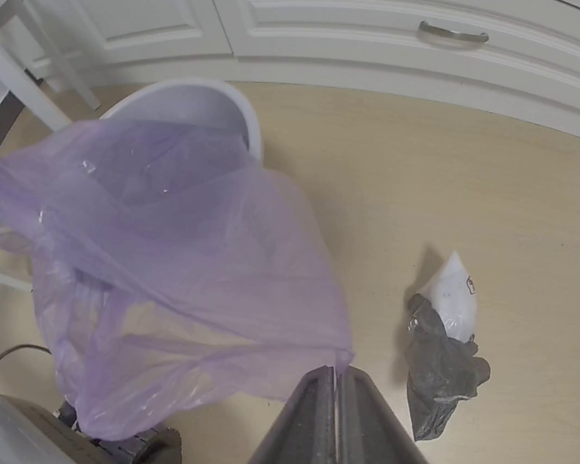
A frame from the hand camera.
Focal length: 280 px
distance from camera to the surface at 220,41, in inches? 18.9in
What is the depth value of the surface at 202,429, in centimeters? 35.8cm
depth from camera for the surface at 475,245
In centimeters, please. 37.5cm
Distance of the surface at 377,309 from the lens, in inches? 14.8in
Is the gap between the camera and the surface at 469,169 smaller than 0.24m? no
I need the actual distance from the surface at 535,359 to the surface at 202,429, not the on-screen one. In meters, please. 0.493m
